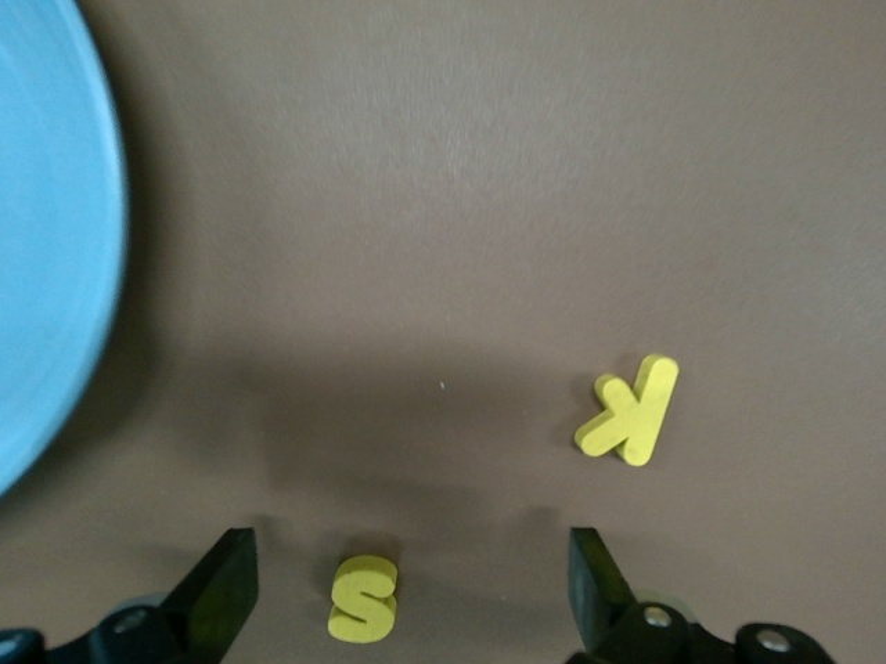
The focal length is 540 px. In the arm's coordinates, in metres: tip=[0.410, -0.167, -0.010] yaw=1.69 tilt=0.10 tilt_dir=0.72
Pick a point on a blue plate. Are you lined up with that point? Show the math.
Blue plate: at (62, 199)
Going straight down, the gripper lands at: (413, 540)
Gap right in the image ≈ -0.086 m
Gap up in the image ≈ 0.103 m
Image right, in the arm's axes = (cos(yaw), sin(yaw)) = (cos(1.69), sin(1.69)) = (-0.119, 0.993)
Image up, in the arm's axes = (-sin(yaw), cos(yaw)) = (-0.993, -0.119)
Move = gap right × image right + gap up × image up = -0.086 × (-0.119, 0.993) + 0.103 × (-0.993, -0.119) = (-0.092, -0.098) m
New position = tip + move = (0.410, -0.167) + (-0.092, -0.098) = (0.318, -0.265) m
Distance to move = √((-0.092)² + (-0.098)²) = 0.134 m
Lined up (within 0.02 m)? 0.134 ≥ 0.02, so no
